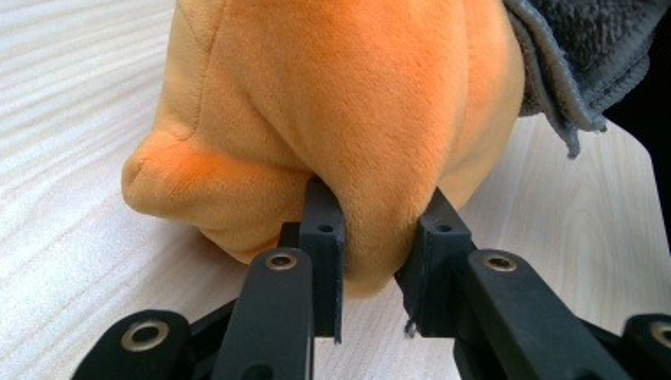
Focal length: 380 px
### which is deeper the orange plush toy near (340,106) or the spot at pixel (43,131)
spot at pixel (43,131)

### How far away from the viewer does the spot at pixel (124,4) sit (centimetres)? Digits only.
21.3

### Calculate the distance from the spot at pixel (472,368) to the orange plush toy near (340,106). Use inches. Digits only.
2.5

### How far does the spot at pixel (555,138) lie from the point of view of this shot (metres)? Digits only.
0.297

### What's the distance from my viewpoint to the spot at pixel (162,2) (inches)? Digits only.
9.0

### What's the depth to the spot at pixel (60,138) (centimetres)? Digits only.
14.8

